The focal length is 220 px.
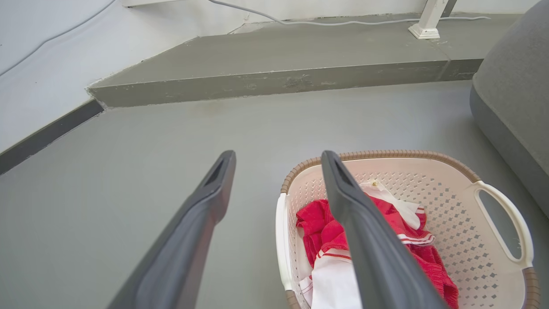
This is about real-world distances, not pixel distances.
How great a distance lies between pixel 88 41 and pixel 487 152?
0.929 m

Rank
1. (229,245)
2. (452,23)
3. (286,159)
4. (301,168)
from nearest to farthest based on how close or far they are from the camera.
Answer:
(301,168), (229,245), (286,159), (452,23)

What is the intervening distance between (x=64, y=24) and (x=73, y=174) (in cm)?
32.7

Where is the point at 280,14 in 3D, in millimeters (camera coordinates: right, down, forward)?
(20, -473, 706)

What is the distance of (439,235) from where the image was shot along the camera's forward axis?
32.9cm

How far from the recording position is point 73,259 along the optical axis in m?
0.363

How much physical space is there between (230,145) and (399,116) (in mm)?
414

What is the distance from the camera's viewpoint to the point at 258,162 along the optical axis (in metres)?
0.468

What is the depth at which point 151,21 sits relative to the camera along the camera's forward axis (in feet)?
1.791

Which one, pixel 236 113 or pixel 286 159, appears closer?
pixel 286 159

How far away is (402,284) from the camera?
5.5 cm

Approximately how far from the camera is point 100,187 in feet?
1.449

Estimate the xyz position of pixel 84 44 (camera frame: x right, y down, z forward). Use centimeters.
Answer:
(-44.3, -25.7, 46.5)

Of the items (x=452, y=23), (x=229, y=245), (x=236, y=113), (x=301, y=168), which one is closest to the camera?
(x=301, y=168)

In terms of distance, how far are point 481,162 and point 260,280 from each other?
0.494m

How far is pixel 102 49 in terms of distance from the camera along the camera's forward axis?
1.630 feet

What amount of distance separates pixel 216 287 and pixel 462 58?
76.8 cm

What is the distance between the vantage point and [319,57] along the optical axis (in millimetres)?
569

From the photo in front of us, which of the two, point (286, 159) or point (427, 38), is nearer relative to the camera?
point (286, 159)

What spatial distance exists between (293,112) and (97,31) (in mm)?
504

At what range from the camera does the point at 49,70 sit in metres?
0.441

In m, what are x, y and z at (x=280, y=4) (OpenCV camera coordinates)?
(0.018, -0.491, 0.680)

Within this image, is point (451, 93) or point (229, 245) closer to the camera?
point (229, 245)
